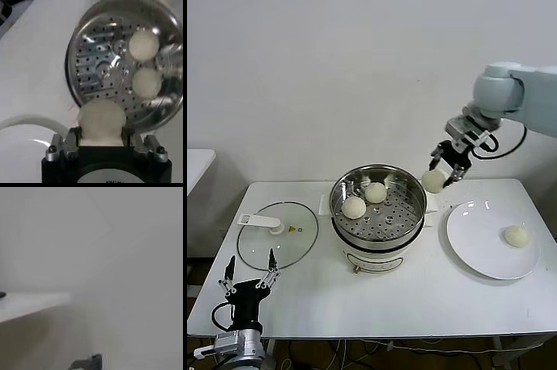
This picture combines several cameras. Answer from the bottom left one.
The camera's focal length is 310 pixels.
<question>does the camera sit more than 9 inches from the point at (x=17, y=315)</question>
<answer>Yep</answer>
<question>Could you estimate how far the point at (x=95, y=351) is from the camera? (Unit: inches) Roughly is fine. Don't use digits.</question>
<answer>Twenty-nine inches</answer>
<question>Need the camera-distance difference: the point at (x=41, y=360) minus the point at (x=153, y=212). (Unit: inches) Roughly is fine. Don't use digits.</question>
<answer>Five inches</answer>
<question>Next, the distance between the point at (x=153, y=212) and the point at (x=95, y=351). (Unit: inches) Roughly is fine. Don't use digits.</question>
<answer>Fourteen inches</answer>
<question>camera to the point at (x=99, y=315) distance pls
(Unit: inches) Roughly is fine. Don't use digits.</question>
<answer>Twenty-nine inches</answer>
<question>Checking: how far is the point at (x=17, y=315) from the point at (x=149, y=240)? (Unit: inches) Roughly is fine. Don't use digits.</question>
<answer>Twelve inches</answer>
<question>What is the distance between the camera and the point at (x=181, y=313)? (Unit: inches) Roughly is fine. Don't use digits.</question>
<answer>Twenty-six inches</answer>
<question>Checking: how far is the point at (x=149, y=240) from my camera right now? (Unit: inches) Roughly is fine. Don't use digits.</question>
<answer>Twenty-six inches</answer>
